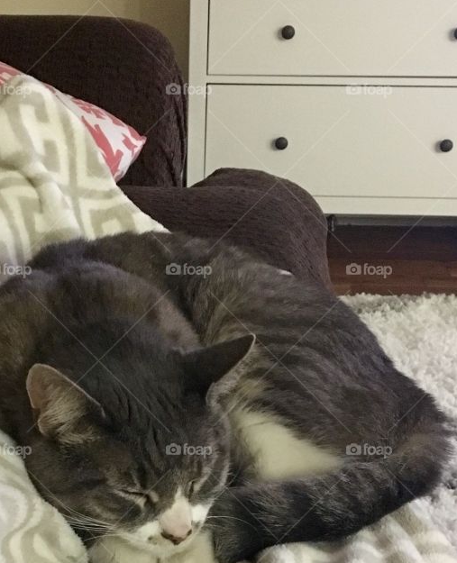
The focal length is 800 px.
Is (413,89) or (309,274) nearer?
(309,274)

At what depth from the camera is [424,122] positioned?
2623mm

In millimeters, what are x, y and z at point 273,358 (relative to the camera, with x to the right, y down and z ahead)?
(61, 106, 1097)

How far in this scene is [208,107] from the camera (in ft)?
8.53

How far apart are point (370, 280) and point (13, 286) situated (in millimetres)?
1708

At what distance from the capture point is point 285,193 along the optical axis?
60.2 inches

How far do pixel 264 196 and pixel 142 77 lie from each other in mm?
377

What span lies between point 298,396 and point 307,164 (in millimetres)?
1720

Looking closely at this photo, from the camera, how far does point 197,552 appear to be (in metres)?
0.85

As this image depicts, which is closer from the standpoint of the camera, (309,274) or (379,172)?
(309,274)

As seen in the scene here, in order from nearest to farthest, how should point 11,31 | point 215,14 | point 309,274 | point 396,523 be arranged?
point 396,523
point 309,274
point 11,31
point 215,14

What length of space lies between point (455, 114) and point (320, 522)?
6.63ft

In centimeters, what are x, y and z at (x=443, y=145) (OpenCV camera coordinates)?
(68, -43, 264)

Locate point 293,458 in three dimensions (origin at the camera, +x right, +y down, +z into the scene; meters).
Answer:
(0.08, 0.23, 1.02)

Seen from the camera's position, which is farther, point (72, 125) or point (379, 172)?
point (379, 172)

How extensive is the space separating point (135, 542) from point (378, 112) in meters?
2.01

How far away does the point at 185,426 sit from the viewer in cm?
93

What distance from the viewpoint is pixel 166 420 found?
915 millimetres

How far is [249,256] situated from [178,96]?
0.59 m

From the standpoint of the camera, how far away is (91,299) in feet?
3.36

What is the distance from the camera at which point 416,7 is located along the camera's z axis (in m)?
2.52

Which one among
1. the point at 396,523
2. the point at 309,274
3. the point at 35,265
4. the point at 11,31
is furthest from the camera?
the point at 11,31

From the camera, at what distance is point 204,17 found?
250cm
